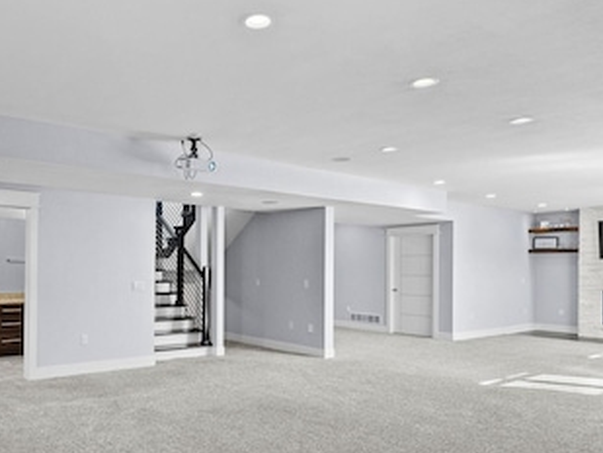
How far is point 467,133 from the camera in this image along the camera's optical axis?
5.68 metres

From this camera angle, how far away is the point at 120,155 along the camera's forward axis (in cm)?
515

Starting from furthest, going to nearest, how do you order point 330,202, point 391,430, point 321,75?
point 330,202 > point 391,430 > point 321,75

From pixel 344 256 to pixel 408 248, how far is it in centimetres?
146

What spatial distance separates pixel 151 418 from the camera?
457cm

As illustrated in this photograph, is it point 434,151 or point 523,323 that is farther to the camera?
point 523,323

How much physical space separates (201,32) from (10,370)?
532cm

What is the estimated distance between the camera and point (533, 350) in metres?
9.95

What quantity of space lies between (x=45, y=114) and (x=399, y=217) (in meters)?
7.23

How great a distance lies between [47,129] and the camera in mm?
4610

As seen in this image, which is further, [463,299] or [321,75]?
[463,299]

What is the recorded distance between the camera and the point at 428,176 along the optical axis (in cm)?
811

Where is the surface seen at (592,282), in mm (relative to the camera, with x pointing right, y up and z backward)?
(5409, -1141, -11940)

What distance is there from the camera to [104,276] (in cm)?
664

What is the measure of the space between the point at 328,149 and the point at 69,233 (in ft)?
10.7

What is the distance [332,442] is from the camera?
4.27 metres

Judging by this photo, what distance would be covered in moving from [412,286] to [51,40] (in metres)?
9.77

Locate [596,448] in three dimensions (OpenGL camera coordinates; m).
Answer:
(2.16, -1.70, -4.60)

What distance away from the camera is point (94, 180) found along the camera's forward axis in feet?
18.2

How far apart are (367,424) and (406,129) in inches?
106

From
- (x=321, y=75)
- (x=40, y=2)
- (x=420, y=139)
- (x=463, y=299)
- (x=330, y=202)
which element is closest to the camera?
(x=40, y=2)

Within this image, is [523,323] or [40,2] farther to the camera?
[523,323]

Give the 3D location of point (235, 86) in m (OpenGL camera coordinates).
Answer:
(-0.51, 1.00, -3.96)
